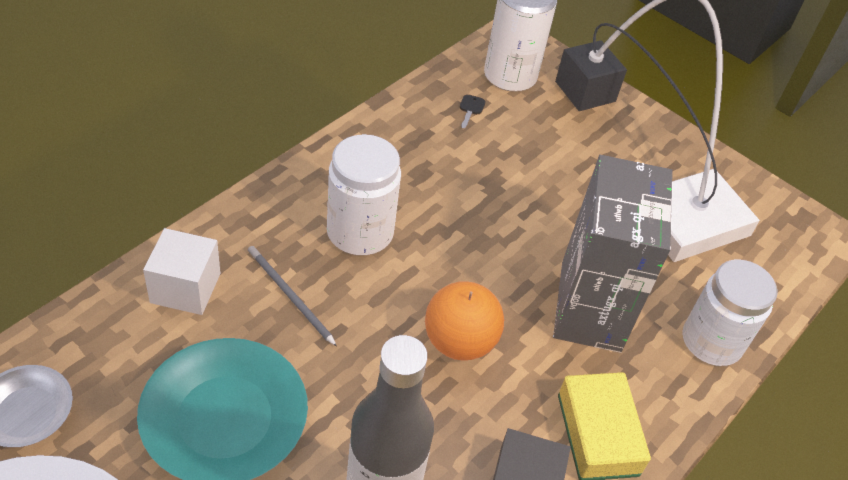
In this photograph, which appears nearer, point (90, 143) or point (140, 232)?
point (140, 232)

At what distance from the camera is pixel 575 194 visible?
1051 millimetres

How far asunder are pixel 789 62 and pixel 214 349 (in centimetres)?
204.1

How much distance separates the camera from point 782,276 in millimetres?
1006

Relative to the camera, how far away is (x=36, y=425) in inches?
31.79

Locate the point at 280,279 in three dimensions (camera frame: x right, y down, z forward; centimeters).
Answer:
(-13.9, 3.8, 92.7)

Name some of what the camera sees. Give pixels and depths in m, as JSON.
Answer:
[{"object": "key", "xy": [471, 107], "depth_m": 1.119}, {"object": "pen", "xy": [291, 295], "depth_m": 0.916}]

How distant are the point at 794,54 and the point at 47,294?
6.239 feet

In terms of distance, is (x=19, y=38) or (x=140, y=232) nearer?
(x=140, y=232)

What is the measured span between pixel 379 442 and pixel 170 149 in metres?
1.509

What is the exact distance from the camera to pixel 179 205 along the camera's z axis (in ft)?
6.395

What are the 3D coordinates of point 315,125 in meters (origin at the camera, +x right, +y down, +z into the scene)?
(-0.243, -0.256, 2.138)

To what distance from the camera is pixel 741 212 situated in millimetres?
1018

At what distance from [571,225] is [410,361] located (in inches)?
17.55

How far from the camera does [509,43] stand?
109.4 cm

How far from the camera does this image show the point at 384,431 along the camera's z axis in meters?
0.660

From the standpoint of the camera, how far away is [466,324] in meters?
0.850

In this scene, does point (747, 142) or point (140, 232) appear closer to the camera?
point (140, 232)
